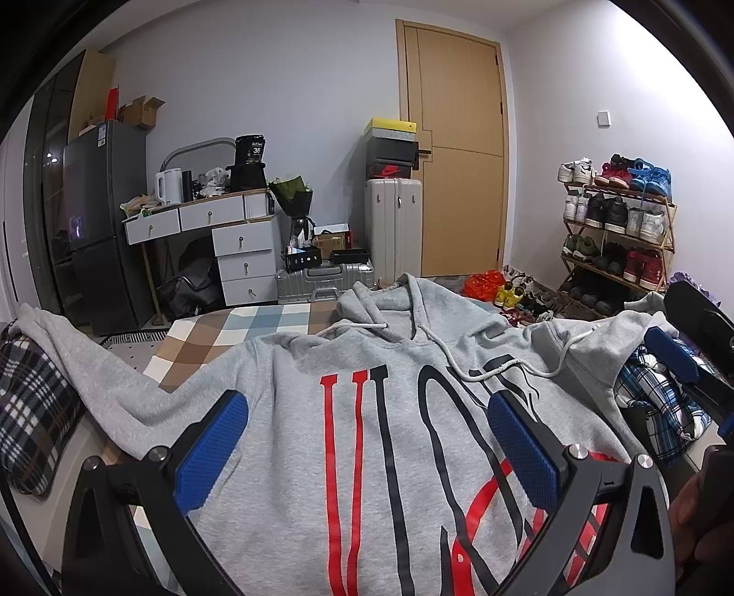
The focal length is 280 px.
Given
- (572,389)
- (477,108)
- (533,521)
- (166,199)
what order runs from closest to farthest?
(533,521) < (572,389) < (166,199) < (477,108)

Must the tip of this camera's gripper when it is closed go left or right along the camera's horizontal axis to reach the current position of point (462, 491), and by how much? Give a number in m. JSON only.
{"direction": "right", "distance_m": 0.089}

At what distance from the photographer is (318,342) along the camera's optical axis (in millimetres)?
404

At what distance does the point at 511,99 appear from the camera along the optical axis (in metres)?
1.52

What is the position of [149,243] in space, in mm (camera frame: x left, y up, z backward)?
(1359, 430, -1335)

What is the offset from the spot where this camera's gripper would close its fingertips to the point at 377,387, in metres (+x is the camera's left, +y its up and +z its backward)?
(-0.014, -0.058, -0.210)

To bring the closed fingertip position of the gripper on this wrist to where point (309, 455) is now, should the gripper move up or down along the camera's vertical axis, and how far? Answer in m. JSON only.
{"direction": "down", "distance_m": 0.107}

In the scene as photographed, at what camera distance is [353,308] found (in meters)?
0.48

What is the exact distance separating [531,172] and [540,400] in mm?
1990

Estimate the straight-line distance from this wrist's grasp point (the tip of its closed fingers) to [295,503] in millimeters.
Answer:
160

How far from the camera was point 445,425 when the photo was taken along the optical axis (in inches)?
11.41

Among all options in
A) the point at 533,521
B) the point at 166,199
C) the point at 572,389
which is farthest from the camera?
the point at 166,199

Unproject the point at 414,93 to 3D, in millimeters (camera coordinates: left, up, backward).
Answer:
(-327, 1491, -1478)

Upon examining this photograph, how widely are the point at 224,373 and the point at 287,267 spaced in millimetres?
897

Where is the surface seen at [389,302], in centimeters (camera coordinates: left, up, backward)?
(-4.5, 2.0, -56.8)

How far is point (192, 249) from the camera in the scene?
1577mm

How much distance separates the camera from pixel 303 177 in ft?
5.33

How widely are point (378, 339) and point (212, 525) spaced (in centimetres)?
34.3

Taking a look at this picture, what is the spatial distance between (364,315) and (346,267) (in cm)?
79.9

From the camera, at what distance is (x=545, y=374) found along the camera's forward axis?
1.160 feet

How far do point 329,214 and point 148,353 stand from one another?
4.560 ft

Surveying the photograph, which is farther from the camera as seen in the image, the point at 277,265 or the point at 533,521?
the point at 277,265

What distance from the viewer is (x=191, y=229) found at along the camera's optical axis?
47.92 inches

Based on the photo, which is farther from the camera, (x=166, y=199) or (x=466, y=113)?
(x=466, y=113)

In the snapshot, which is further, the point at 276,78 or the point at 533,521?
the point at 276,78

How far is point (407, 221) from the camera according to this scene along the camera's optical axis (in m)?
1.41

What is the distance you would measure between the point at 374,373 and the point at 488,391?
0.16 m
